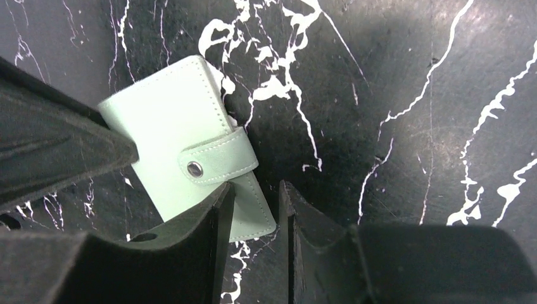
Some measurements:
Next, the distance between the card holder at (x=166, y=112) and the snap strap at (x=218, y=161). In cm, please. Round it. 4
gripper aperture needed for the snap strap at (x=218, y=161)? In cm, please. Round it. 2
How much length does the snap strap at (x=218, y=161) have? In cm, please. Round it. 4
